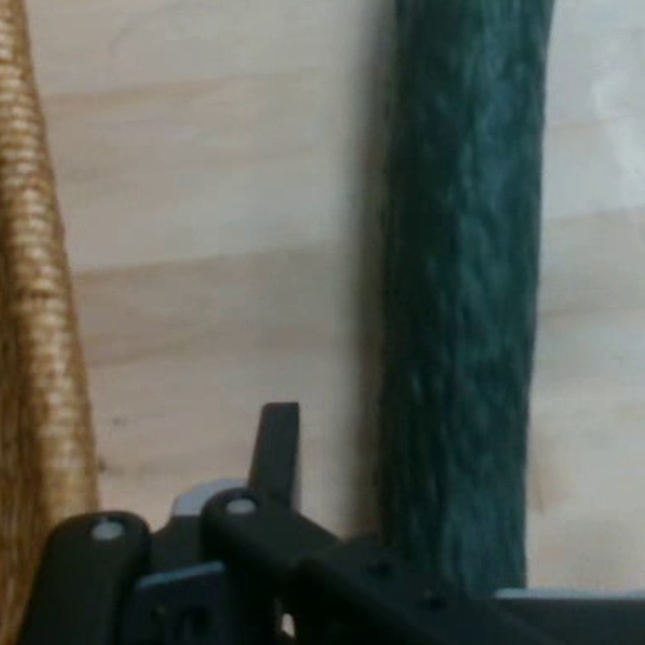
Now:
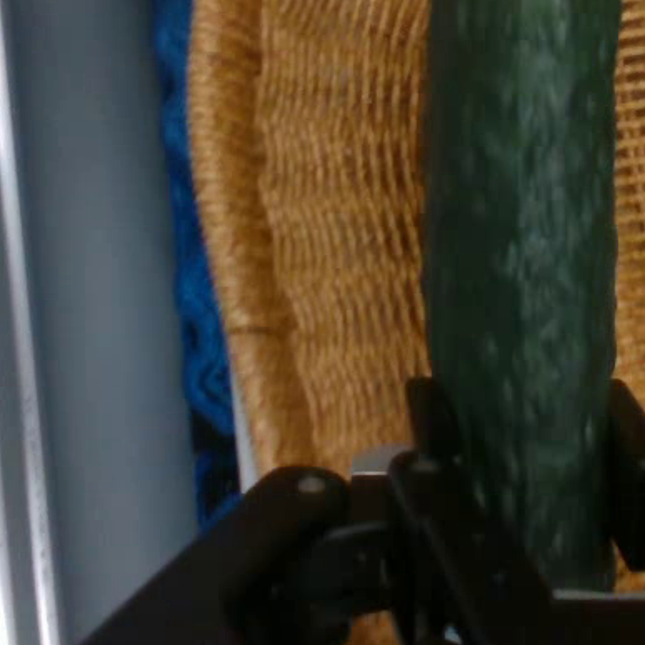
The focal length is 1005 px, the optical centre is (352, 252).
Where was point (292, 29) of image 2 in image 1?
out of view
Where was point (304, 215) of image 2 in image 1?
out of view
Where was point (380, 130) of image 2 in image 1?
out of view
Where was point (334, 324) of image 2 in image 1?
out of view
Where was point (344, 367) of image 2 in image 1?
out of view
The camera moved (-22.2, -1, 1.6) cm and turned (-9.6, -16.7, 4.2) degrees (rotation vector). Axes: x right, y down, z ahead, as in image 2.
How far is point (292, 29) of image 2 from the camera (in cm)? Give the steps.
Same point in image 1: out of view, so can't triangulate
Depth by eye ~ 27.8 cm
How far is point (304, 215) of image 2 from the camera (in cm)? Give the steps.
Same point in image 1: out of view, so can't triangulate
Depth by eye ~ 27.6 cm
